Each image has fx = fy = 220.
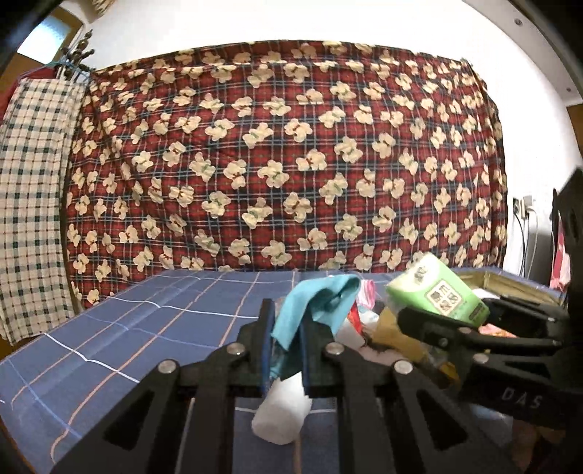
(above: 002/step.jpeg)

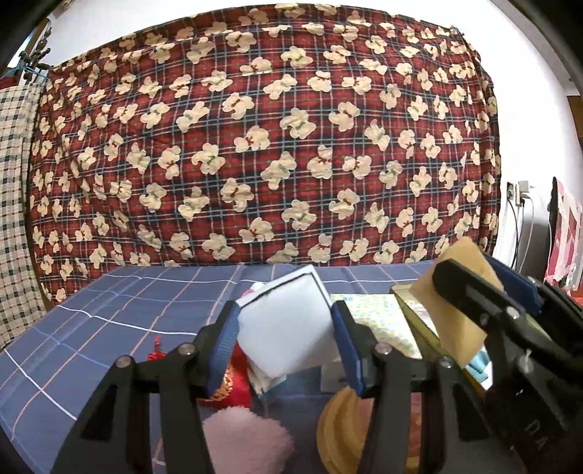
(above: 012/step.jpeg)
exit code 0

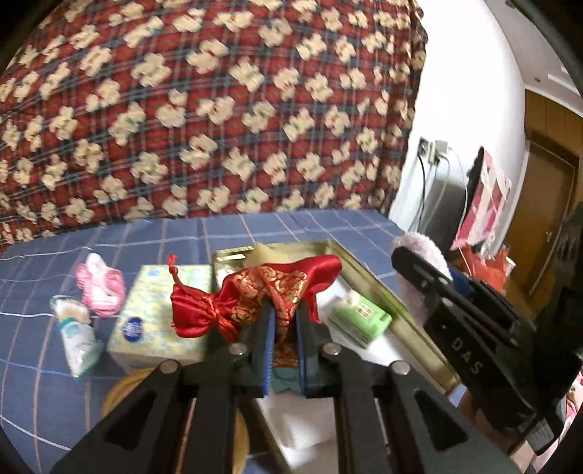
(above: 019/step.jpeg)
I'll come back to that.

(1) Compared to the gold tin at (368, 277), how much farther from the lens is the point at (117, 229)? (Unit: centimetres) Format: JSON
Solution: {"estimate_cm": 9}
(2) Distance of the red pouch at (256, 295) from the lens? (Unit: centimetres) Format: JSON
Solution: {"estimate_cm": 12}
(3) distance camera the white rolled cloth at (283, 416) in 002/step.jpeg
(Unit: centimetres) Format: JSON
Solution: {"estimate_cm": 12}
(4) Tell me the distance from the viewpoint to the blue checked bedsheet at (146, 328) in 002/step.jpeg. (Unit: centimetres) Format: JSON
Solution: {"estimate_cm": 25}
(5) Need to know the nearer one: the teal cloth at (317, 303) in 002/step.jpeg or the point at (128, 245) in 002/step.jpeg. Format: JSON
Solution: {"estimate": "teal cloth at (317, 303) in 002/step.jpeg"}
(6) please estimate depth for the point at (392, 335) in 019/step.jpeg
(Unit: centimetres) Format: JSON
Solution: {"estimate_cm": 25}
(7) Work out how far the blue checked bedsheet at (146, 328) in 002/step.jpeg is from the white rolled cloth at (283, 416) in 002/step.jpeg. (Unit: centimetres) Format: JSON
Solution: {"estimate_cm": 24}
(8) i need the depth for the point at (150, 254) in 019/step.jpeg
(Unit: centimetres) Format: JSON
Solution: {"estimate_cm": 34}
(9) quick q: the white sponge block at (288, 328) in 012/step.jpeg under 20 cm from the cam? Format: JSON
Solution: {"estimate": true}
